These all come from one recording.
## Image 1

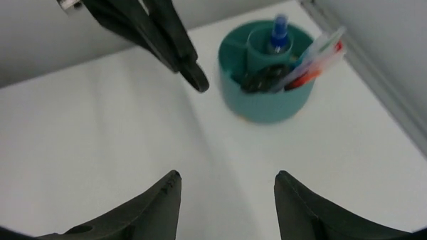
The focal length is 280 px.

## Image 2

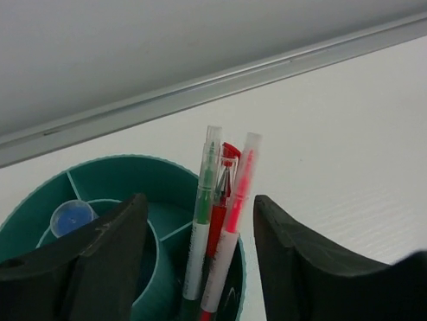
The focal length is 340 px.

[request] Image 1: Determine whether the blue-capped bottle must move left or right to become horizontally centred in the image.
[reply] Left
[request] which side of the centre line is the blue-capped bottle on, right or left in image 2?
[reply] Left
